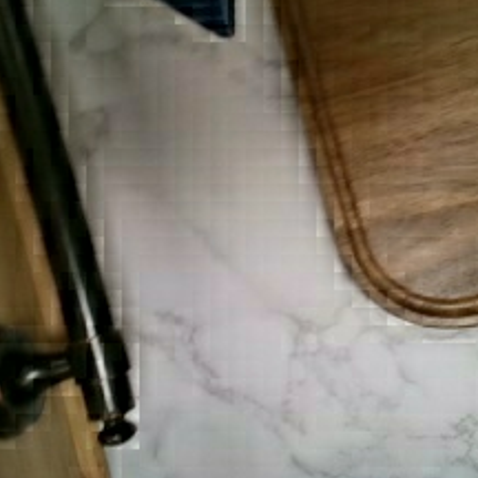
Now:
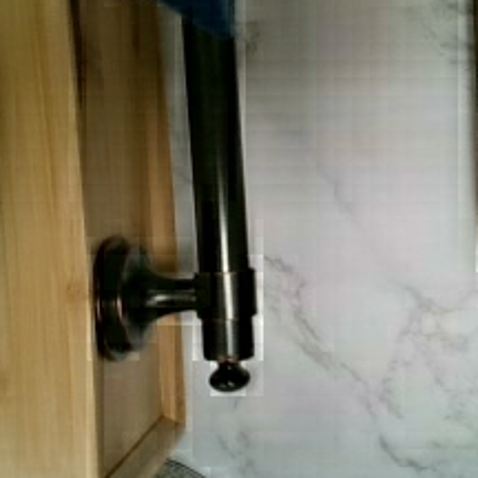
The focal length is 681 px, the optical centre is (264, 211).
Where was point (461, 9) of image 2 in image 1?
[277, 64]
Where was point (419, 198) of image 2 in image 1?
[279, 233]
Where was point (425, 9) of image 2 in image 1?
[249, 68]
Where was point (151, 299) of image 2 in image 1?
[26, 377]
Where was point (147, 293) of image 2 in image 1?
[21, 372]
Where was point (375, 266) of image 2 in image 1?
[254, 302]
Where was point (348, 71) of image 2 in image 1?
[195, 134]
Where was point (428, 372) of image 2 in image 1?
[320, 388]
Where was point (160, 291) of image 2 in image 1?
[33, 368]
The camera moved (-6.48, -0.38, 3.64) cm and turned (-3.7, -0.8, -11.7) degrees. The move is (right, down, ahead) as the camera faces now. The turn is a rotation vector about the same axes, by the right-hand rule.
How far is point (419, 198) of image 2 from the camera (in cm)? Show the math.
Match in image 1: (279, 233)
Lens distortion: small
With the camera's turn undone = (279, 233) rotated by (3.7, 0.8, 11.7) degrees = (288, 193)
Disparity in x = 288 - 419 = -131 px
Pixels from centre = 288 - 264 = 24 px
Depth = (focal length * move right - pixels from centre * move ahead) / disparity = (681 * (-6.48) - 24 * 3.64) / (-131) = (-4412.88 - 87.36) / (-131) = -4500.24 / (-131) = 34.4 cm
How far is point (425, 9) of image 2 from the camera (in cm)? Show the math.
Match in image 1: (249, 68)
Lens distortion: small
With the camera's turn undone = (249, 68) rotated by (3.7, 0.8, 11.7) degrees = (293, 23)
Disparity in x = 293 - 425 = -132 px
Pixels from centre = 293 - 264 = 29 px
Depth = (focal length * move right - pixels from centre * move ahead) / disparity = (681 * (-6.48) - 29 * 3.64) / (-132) = (-4412.88 - 105.56) / (-132) = -4518.44 / (-132) = 34.2 cm
